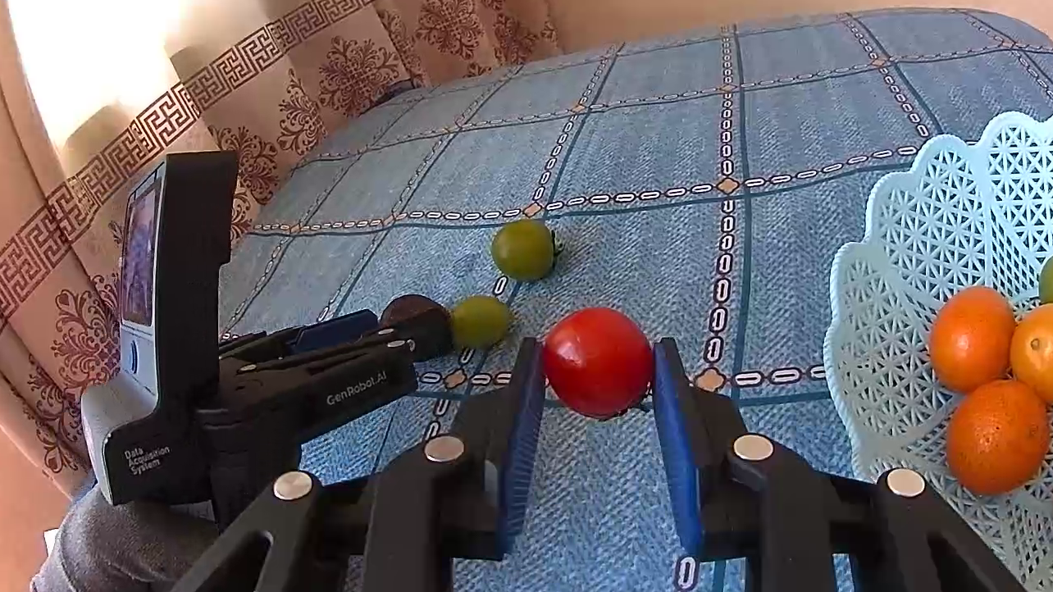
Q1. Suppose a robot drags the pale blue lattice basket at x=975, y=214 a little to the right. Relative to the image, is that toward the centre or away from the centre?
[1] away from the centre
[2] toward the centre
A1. 1

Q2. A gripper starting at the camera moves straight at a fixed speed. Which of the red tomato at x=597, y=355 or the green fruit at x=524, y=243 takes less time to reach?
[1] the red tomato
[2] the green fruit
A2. 1

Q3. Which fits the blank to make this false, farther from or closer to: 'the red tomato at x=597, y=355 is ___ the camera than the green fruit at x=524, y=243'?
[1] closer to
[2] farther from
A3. 2

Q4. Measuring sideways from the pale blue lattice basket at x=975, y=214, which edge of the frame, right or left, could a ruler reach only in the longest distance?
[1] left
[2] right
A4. 1

